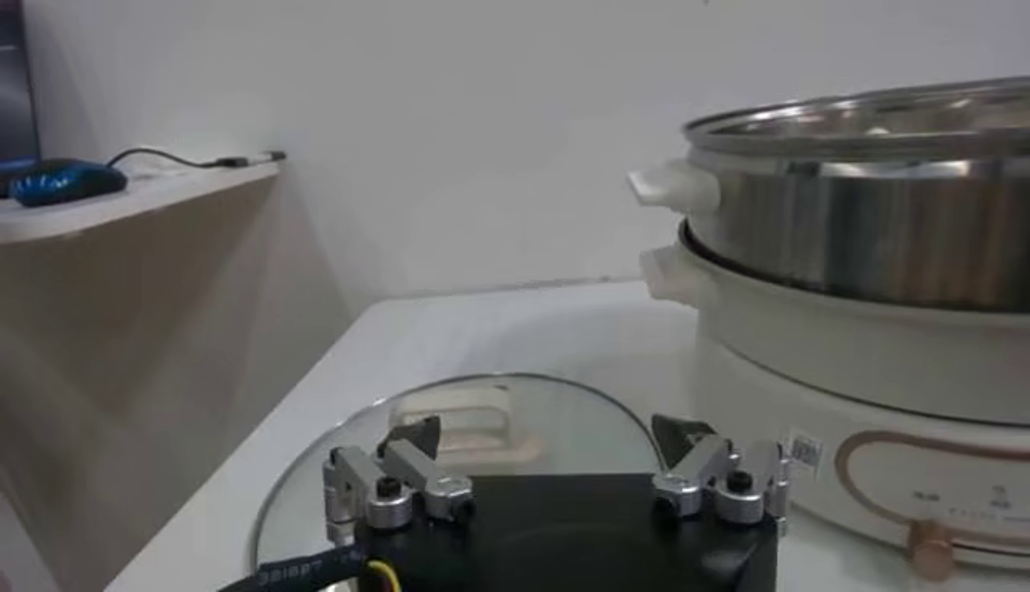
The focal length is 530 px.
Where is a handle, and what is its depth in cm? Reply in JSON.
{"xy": [673, 185], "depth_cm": 30.8}
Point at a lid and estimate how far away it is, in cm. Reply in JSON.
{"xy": [913, 113], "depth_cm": 41.1}
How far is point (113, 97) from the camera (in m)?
0.680
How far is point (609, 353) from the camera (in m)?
0.535
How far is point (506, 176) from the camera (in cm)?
67.9
